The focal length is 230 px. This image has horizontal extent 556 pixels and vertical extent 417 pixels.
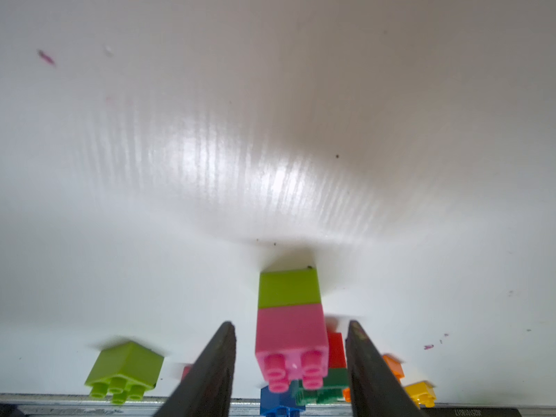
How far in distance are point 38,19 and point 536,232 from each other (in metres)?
0.225

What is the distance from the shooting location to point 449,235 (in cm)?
12.3

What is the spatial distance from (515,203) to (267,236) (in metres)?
0.124

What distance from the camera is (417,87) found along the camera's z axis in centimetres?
8.0

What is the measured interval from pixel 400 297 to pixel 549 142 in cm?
10.8

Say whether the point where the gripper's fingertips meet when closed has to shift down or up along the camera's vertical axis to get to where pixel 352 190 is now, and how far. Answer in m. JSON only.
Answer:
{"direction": "up", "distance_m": 0.057}

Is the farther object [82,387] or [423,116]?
[82,387]

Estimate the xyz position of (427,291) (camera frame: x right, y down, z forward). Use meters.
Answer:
(0.100, 0.052, 0.152)

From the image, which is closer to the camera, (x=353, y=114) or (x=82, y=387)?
(x=353, y=114)

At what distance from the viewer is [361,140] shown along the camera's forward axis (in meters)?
0.091

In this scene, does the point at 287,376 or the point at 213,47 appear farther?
the point at 287,376

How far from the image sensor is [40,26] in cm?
6.5

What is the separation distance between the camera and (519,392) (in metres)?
0.314

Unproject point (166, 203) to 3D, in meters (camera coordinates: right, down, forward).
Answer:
(-0.047, -0.002, 0.101)

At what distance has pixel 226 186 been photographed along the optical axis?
100 millimetres

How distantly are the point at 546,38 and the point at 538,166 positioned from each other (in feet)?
0.172

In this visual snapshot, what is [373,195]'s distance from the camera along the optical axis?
0.351ft

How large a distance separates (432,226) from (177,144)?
0.125m

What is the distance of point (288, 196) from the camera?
0.105 metres

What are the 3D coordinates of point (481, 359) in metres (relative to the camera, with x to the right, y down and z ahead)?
(0.212, 0.147, 0.236)

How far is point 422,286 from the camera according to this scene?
14.9 cm

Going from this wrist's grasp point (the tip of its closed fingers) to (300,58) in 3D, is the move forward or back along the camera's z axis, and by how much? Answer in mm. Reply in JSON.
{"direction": "back", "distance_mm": 22}

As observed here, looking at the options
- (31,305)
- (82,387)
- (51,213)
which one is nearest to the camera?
(51,213)

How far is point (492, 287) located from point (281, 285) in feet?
0.483

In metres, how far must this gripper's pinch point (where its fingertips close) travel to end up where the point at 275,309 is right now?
0.020

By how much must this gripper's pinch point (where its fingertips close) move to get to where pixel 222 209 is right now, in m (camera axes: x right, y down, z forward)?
(-0.029, -0.049, 0.011)

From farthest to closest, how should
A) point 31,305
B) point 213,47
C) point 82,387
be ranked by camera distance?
point 82,387 > point 31,305 > point 213,47
